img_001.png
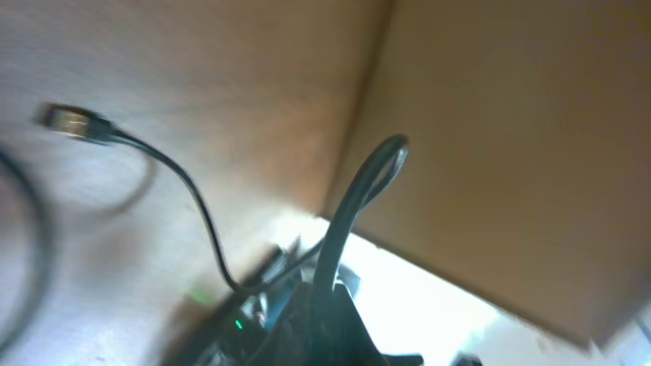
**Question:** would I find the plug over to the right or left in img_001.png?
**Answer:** left

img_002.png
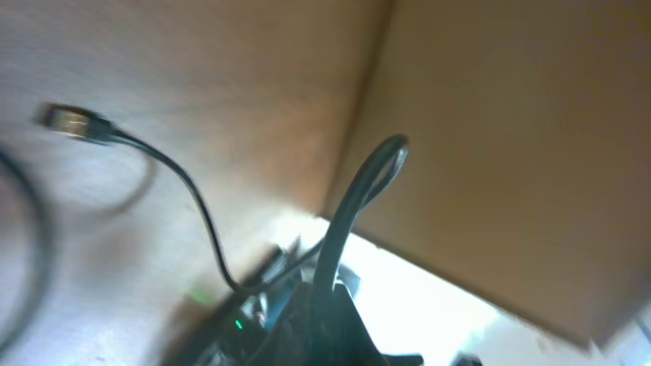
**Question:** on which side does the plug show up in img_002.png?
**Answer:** left

